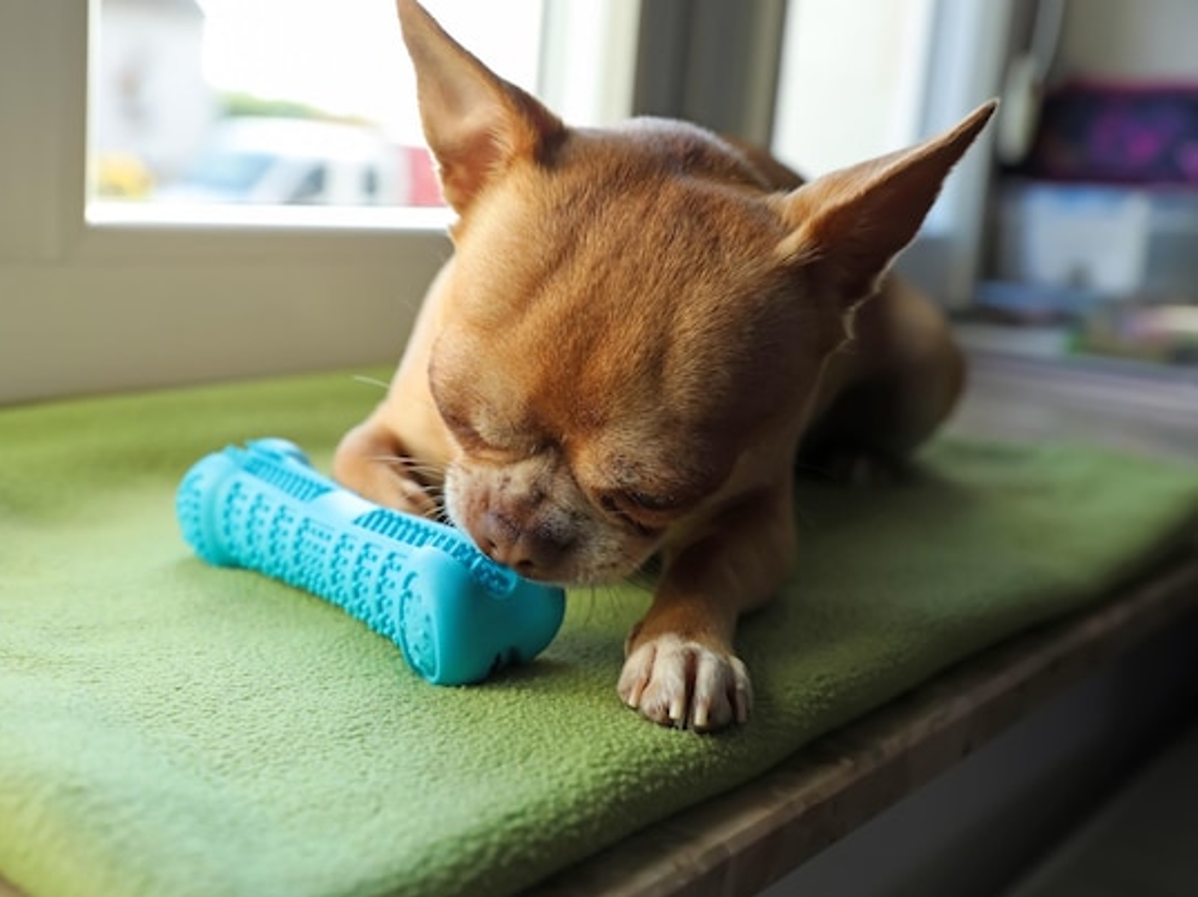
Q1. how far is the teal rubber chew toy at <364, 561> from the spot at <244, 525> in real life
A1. 53 millimetres

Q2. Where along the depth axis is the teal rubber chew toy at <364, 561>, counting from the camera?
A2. 582 millimetres

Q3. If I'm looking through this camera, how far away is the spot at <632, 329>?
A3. 563 millimetres

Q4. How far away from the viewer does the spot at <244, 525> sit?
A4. 620 millimetres

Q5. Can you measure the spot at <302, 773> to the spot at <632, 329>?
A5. 144 millimetres

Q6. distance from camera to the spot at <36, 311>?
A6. 751 millimetres

